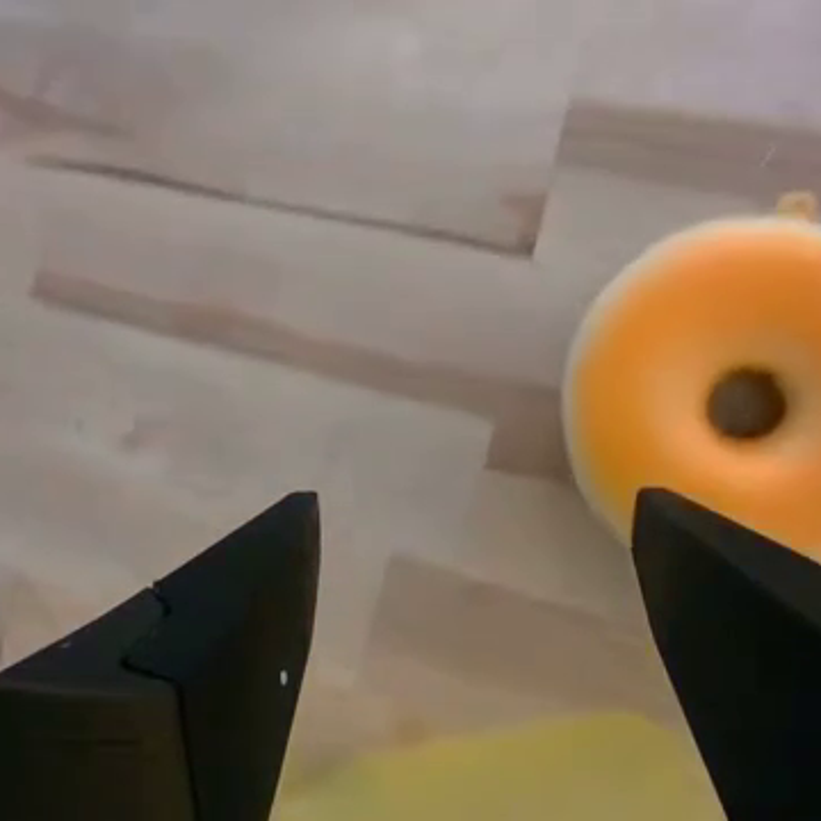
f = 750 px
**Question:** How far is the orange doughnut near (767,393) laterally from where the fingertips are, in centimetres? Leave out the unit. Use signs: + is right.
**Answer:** 7.0

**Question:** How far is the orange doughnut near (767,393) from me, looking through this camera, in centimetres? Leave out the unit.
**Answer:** 17.4

